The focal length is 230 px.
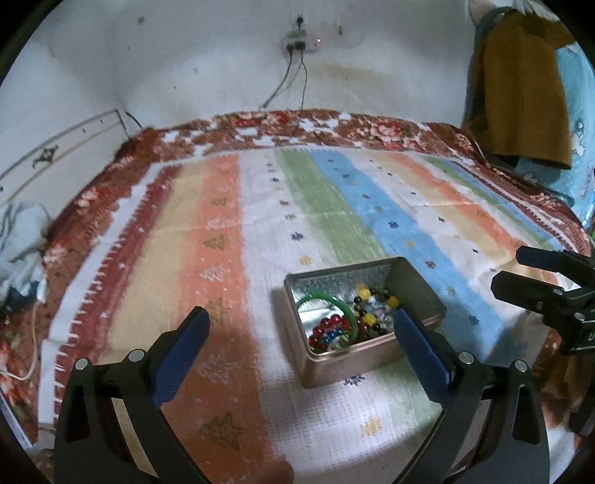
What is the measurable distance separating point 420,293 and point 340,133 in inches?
35.78

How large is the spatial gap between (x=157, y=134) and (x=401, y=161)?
1047mm

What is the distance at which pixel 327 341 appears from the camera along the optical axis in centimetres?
22.9

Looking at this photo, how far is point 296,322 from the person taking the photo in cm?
17.6

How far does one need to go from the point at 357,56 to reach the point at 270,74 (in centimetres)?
46.4

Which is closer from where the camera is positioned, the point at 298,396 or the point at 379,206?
the point at 298,396

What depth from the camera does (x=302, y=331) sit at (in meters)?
0.165

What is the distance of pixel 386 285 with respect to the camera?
269mm

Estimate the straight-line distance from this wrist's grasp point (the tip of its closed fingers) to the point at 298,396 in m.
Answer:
0.115

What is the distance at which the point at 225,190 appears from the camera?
496 mm

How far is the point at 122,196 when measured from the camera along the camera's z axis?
471mm

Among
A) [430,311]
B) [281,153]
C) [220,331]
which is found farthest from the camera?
[281,153]

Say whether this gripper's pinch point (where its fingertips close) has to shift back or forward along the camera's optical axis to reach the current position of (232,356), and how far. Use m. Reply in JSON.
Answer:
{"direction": "forward", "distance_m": 0.075}

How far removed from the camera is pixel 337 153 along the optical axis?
0.734 m

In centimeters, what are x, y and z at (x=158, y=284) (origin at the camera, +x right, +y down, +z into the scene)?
(-19.9, 5.3, 27.2)

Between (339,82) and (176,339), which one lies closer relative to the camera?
(176,339)

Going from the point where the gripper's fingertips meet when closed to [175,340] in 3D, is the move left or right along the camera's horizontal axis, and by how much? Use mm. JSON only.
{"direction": "left", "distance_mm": 50}

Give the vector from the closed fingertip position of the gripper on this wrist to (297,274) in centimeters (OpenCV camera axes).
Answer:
(-0.4, -0.7, 8.9)

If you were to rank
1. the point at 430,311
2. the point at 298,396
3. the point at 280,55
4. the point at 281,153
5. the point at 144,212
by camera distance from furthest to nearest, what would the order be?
the point at 280,55 > the point at 281,153 > the point at 144,212 > the point at 430,311 > the point at 298,396

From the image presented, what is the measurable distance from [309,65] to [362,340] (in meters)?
1.197

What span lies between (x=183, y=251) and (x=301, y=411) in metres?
0.286

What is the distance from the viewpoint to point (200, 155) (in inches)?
27.19

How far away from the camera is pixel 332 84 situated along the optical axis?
37.84 inches

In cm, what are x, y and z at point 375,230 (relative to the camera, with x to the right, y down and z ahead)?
(13.5, -2.9, 40.0)

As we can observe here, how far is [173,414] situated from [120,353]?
10.0 centimetres

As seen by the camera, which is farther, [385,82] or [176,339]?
[385,82]

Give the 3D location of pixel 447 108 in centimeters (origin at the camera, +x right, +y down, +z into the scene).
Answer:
(96.7, -91.3, 107.6)
